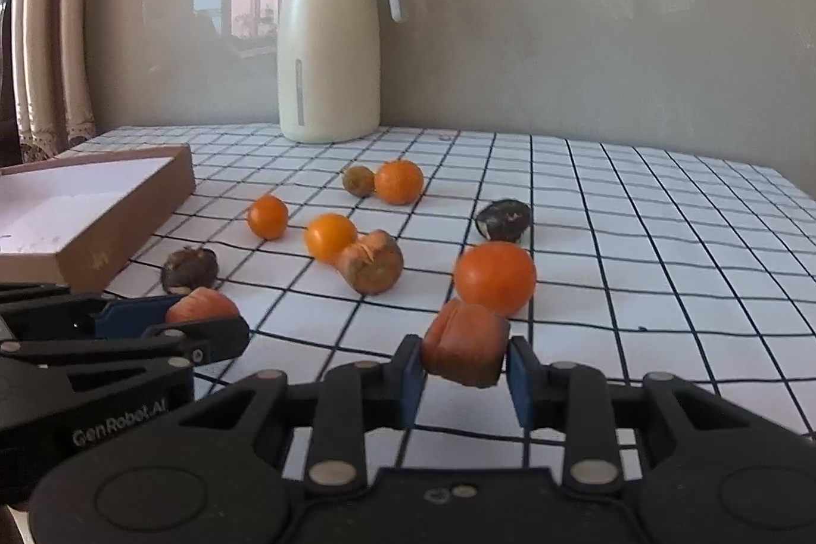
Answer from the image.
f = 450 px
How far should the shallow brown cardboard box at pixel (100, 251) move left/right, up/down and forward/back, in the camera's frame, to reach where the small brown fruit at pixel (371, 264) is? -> right: 19.7 centimetres, down: 0.6 centimetres, forward: 1.2 centimetres
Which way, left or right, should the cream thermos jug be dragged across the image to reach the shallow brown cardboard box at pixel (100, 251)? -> left
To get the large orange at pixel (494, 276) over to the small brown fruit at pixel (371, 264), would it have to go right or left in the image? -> left
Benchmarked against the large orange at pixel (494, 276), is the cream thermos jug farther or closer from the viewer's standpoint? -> farther
